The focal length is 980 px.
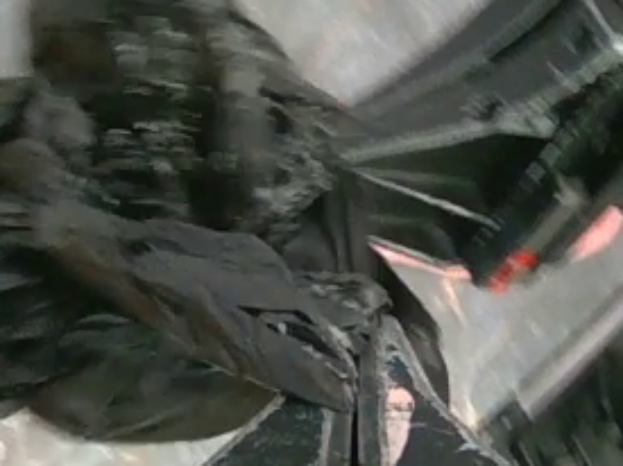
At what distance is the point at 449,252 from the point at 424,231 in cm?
1.4

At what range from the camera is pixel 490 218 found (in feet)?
1.00

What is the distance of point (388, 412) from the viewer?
10.5 centimetres

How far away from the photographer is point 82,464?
0.40 metres

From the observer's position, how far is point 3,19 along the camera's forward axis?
0.45 m

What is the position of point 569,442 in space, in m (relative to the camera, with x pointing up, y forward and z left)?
(-0.117, 0.543, -0.145)

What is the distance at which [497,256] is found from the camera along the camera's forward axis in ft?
1.00

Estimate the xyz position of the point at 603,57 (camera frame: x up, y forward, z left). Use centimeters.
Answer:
(4.7, 25.5, -7.8)

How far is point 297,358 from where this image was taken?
4.96 inches

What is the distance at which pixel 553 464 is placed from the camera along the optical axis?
1.752 feet

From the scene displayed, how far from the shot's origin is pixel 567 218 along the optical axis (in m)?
0.29

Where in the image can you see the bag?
[53, 249]
